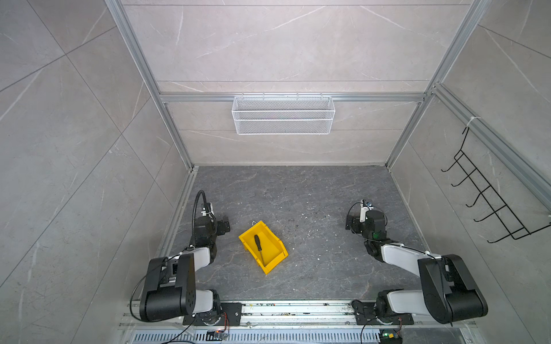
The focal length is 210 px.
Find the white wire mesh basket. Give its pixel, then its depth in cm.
(256, 117), 90.4 cm
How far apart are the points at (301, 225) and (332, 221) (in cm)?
15.1
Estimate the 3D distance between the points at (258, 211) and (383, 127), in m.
0.774
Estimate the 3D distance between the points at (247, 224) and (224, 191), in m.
0.243
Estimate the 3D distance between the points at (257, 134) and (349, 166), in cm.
59.8
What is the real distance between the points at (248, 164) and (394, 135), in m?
0.835
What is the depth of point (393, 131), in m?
1.110
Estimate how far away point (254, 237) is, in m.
0.930
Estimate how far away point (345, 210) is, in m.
1.038
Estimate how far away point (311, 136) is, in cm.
111.2
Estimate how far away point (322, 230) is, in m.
0.970
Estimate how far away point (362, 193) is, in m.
1.106
